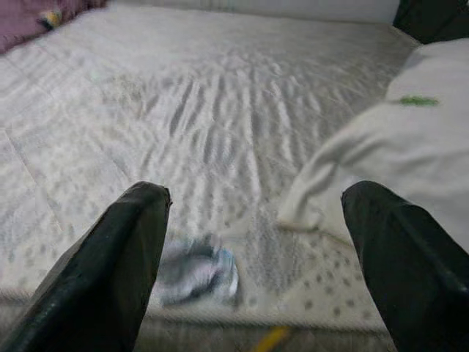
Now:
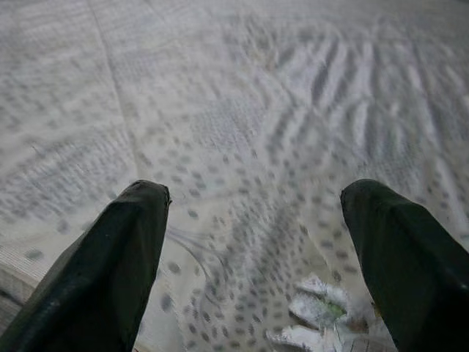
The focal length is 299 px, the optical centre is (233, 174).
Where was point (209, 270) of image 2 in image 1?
hidden
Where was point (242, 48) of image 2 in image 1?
[119, 104]
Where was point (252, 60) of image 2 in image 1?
[127, 112]
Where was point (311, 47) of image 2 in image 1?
[172, 90]
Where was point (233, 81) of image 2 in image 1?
[112, 134]
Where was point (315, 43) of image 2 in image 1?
[175, 86]
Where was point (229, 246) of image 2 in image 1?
hidden
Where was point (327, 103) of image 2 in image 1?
[181, 133]
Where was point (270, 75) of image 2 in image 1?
[140, 122]
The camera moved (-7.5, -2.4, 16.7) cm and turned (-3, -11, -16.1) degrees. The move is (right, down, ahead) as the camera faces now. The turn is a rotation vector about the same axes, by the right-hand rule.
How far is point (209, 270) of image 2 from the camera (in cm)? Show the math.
Match in image 1: hidden, so can't triangulate
Depth by eye ≈ 17.7 cm
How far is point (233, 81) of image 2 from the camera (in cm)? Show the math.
Match in image 1: (112, 134)
Lens distortion: small
Corrected for the turn = (112, 134) rotated by (3, 11, 16.1) degrees = (190, 98)
Disparity in x = 190 - 233 = -43 px
Pixels from centre = 190 - 233 = -43 px
Depth = (focal length · move right - pixels from centre · move ahead) / disparity = (299 · (-7.5) - (-43) · 16.7) / (-43) = (-2242.5 - (-718.1)) / (-43) = -1524.4 / (-43) = 35.5 cm
